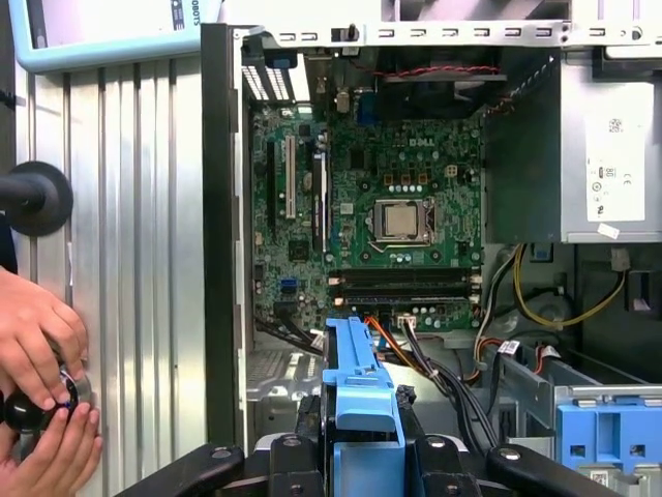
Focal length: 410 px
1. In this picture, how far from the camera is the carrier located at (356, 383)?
139 millimeters
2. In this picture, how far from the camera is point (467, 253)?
435 millimeters
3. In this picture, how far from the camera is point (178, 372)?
461 millimeters
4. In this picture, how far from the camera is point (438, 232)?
438 millimeters
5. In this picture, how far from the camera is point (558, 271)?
448 millimeters
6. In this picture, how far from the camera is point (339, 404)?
124 millimeters
